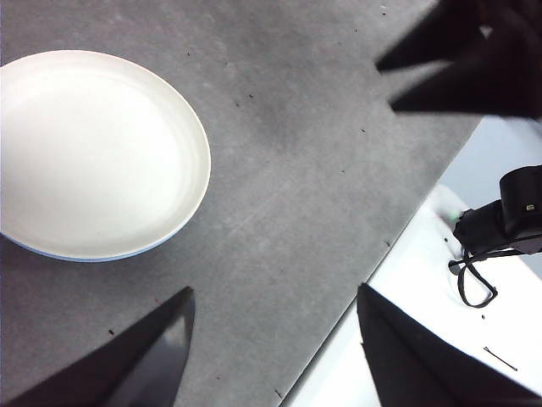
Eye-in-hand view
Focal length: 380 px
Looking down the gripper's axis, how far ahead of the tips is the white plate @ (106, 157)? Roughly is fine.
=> 22cm
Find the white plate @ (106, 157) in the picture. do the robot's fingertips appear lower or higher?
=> lower
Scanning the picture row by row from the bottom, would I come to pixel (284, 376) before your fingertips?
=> yes
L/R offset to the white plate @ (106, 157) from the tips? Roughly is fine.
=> 15cm left
